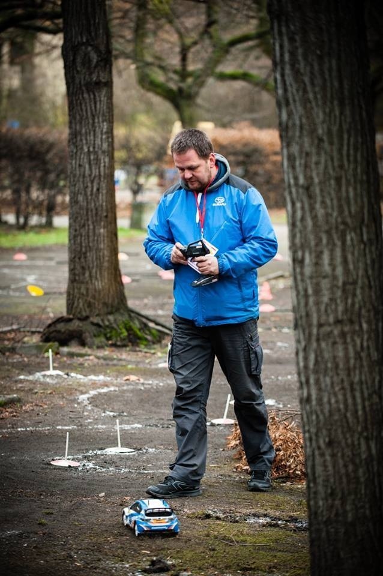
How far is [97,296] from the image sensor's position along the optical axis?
20.8m

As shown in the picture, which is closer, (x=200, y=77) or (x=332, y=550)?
(x=332, y=550)

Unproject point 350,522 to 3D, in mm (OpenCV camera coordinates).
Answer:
(619, 913, 6789)

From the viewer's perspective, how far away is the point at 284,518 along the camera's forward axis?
9.56m

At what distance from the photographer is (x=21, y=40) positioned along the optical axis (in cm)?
4548

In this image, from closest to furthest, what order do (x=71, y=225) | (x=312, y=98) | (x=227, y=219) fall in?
(x=312, y=98), (x=227, y=219), (x=71, y=225)

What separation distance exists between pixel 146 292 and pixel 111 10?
275 inches

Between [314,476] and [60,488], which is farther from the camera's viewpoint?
[60,488]

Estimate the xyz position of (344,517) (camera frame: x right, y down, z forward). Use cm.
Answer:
(60, 89, 679)

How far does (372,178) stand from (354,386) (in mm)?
801

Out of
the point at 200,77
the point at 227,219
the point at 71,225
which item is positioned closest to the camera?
the point at 227,219

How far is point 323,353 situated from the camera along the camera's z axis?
6.65 m

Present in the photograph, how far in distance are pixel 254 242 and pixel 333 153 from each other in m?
3.95

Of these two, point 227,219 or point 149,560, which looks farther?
point 227,219

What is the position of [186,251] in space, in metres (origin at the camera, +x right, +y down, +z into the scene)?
(-0.03, -0.21, 10.16)

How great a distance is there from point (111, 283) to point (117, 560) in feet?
42.4

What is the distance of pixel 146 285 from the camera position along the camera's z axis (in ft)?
106

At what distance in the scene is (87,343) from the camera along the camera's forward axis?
2051cm

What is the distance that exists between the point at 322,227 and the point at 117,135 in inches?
2165

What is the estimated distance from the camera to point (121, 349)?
2065 cm

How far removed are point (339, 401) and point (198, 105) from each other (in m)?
48.0

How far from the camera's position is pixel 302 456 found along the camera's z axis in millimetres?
11808

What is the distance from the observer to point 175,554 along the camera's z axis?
8.27 metres
